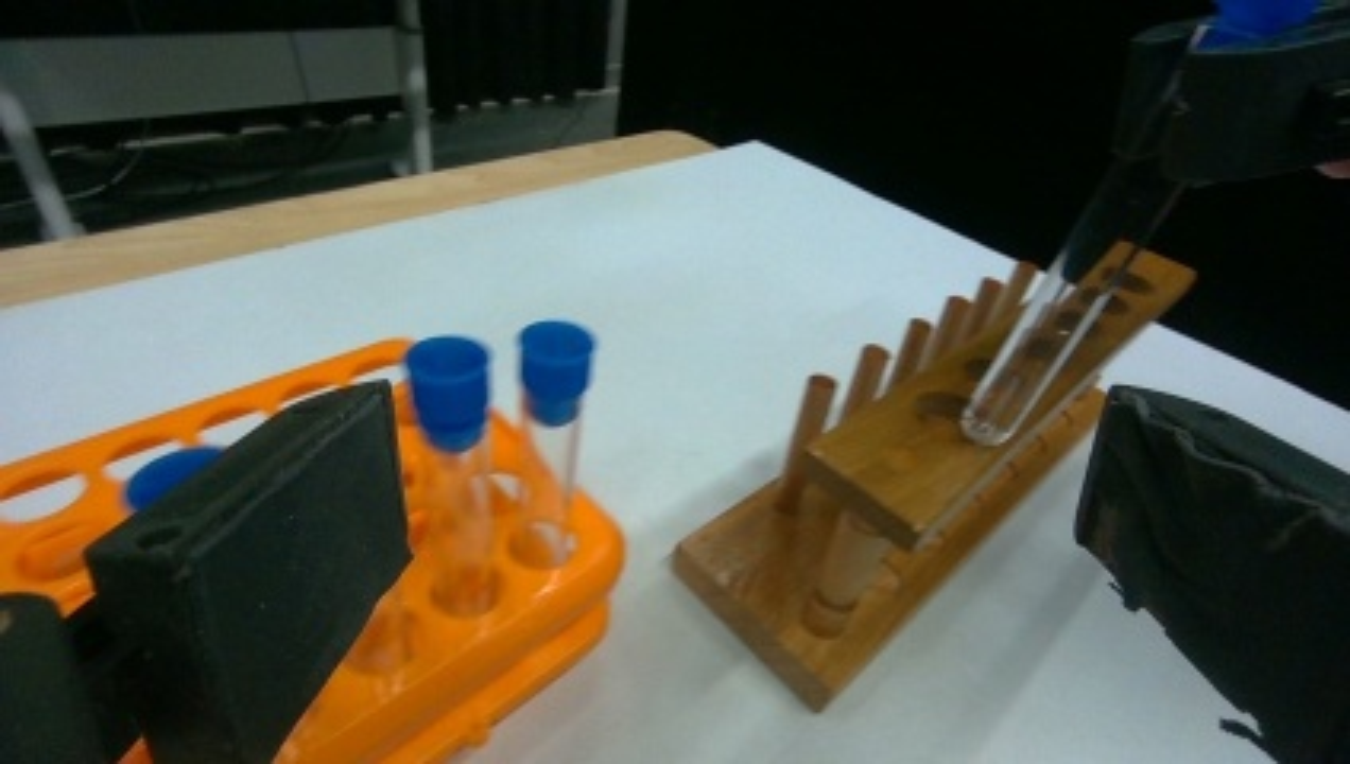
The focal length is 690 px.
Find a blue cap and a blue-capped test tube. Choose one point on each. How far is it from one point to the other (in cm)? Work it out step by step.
Blue cap: at (447, 358), depth ≈ 13.3 cm
Blue-capped test tube: at (555, 342), depth ≈ 14.7 cm
Offset in the image plane ≈ 1.9 cm
Depth offset = 14.7 - 13.3 = 1.4 cm
Total distance = sqrt(offset in the image plane^2 + depth offset^2) = sqrt(1.9^2 + 1.4^2) = 2.4 cm
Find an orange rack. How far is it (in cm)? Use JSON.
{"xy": [437, 673], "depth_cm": 15.5}
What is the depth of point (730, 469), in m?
0.29
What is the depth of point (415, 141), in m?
1.72
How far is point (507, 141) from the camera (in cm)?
218.9
